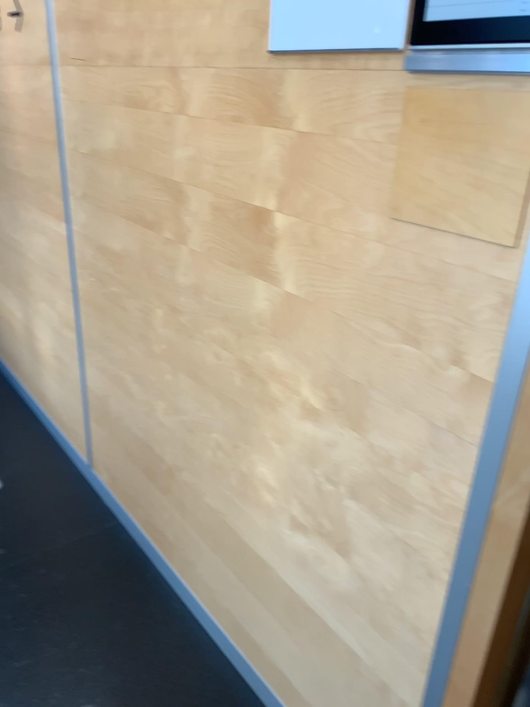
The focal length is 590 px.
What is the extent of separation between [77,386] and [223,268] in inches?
48.3

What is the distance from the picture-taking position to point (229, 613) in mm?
1702

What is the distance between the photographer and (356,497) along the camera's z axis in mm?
1095

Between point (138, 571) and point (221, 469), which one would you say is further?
point (138, 571)

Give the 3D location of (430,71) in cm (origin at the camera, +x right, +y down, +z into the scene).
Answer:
(22, -36, 78)

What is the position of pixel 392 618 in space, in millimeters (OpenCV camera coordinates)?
(237, 505, 1087)

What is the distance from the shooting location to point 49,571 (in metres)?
1.98

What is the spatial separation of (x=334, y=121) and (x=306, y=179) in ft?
0.37

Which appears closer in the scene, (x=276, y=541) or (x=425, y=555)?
(x=425, y=555)

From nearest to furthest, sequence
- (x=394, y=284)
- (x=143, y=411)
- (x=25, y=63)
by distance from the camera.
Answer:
(x=394, y=284) → (x=143, y=411) → (x=25, y=63)

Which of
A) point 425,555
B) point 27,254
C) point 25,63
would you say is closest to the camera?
point 425,555

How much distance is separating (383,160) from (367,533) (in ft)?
2.17

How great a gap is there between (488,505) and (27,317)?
2.48 m

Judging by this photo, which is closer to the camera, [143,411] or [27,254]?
[143,411]

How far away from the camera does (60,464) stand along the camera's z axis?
8.31ft

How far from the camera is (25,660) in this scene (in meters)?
1.68

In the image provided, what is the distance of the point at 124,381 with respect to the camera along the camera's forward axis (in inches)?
76.9

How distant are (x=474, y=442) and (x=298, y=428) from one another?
42 cm

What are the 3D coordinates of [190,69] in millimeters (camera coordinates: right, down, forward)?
(-155, -585, 1242)

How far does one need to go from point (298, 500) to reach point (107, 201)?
105cm

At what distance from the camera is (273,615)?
147cm

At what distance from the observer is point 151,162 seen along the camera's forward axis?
149 centimetres

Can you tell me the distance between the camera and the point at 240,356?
4.36 ft
